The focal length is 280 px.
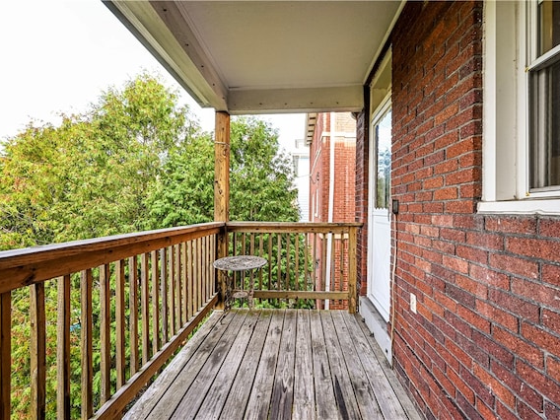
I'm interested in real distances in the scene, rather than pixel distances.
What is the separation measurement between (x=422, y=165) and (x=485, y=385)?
1.12m

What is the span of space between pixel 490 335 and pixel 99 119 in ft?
35.2

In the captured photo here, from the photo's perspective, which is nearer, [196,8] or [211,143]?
[196,8]

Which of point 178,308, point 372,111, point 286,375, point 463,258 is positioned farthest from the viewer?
point 372,111

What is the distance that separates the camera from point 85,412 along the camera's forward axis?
1413 mm

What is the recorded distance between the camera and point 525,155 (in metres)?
1.03

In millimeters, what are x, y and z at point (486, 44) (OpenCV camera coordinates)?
(853, -681, 1111)

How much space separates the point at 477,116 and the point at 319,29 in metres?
1.66

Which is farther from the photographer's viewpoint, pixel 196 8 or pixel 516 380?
pixel 196 8

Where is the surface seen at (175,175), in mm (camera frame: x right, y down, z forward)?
(-2955, -970, 8057)

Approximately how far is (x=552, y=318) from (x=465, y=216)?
506mm

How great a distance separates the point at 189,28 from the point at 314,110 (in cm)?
169

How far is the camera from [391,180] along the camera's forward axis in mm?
2188

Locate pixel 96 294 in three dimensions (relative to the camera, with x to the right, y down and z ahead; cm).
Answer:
(-443, 204, 690)

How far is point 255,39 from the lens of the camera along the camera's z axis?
246 cm

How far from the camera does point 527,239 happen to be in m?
0.87

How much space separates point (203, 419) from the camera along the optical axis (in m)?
1.57

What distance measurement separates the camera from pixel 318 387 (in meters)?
1.81

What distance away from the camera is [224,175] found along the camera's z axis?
3.55 m

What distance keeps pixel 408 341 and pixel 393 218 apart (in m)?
0.86

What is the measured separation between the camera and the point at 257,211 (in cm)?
843

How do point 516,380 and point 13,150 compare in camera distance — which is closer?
point 516,380

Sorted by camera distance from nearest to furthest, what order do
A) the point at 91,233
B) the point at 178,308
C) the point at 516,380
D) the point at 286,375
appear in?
the point at 516,380
the point at 286,375
the point at 178,308
the point at 91,233
